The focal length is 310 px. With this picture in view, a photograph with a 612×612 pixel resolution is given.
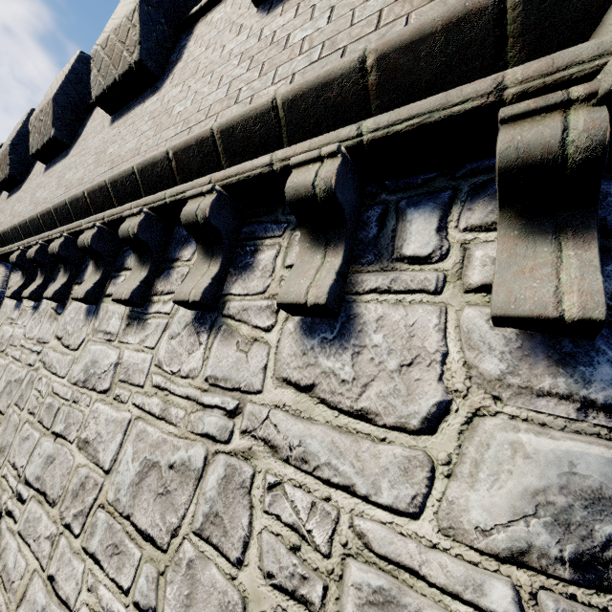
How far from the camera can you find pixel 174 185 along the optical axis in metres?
2.71

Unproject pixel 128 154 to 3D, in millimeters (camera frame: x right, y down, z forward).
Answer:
(-1962, -1677, 3385)

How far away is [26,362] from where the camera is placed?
12.8 feet

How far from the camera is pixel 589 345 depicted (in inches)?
43.3

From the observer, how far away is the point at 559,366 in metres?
1.10

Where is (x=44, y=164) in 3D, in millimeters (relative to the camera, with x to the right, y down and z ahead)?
(-5479, -2955, 6410)

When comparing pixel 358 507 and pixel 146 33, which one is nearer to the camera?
pixel 358 507

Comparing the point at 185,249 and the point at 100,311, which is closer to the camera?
the point at 185,249

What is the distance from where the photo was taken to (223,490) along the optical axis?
161cm

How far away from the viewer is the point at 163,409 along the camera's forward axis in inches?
83.0

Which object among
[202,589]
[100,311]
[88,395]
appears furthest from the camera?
[100,311]

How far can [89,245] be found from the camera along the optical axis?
3.27m

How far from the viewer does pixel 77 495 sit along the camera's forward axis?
230 cm

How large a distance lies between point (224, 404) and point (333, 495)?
825mm

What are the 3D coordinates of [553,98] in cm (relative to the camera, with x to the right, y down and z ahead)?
(90, -75, 111)

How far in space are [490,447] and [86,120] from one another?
7.50 m

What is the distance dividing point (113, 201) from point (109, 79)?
1.97 m

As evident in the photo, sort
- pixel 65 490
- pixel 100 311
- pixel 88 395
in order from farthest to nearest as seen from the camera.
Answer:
pixel 100 311 → pixel 88 395 → pixel 65 490

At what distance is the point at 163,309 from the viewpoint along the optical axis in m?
2.57

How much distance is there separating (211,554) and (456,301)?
1686 millimetres

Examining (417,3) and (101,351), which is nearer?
(417,3)

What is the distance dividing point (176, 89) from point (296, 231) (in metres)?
2.59

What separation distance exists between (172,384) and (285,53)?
2483mm
